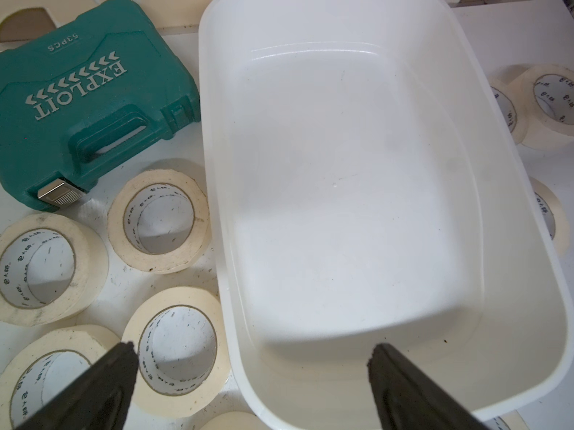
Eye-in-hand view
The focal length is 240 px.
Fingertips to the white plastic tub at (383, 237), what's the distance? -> It measures 28.4 cm.
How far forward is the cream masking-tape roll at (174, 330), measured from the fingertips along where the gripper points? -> It's 13.7 cm.
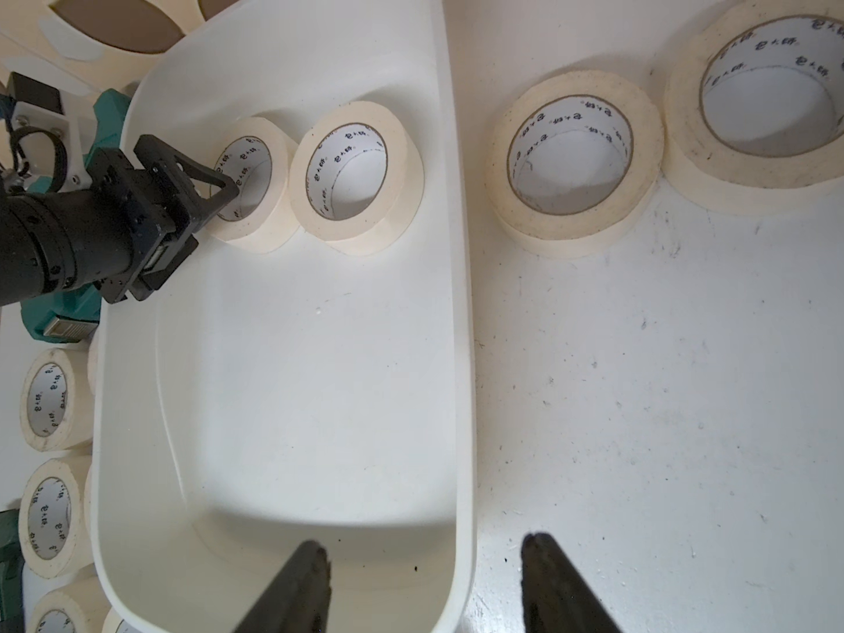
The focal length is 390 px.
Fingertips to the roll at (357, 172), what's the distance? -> It measures 34.2 cm.
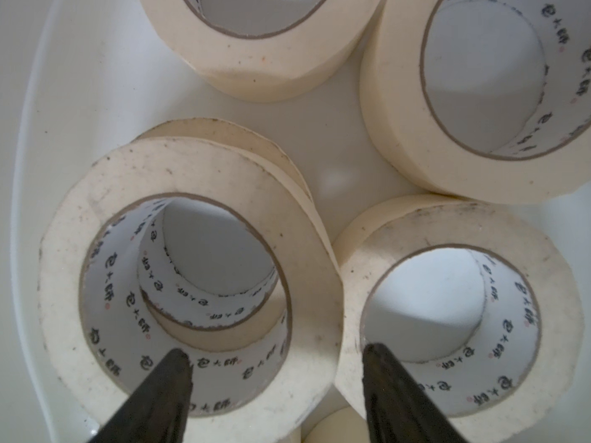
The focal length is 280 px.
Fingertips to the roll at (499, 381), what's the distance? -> It measures 12.7 cm.
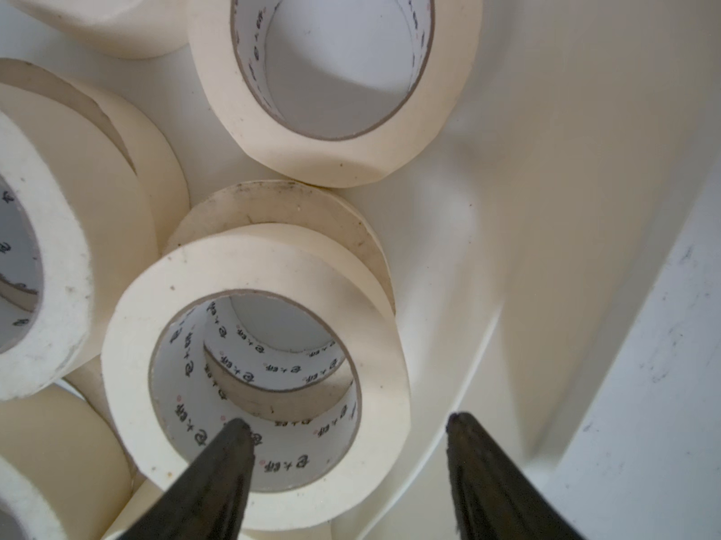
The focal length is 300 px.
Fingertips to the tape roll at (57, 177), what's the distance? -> It measures 12.1 cm.
